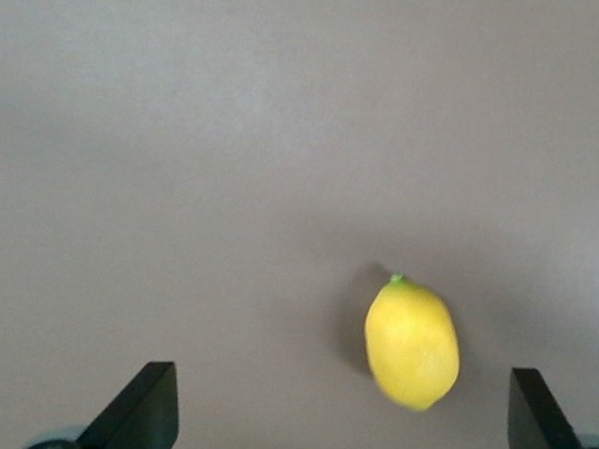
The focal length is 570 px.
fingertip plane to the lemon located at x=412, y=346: 20.3 cm.
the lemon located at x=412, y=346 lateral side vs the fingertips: Right.
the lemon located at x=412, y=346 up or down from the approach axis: Down.
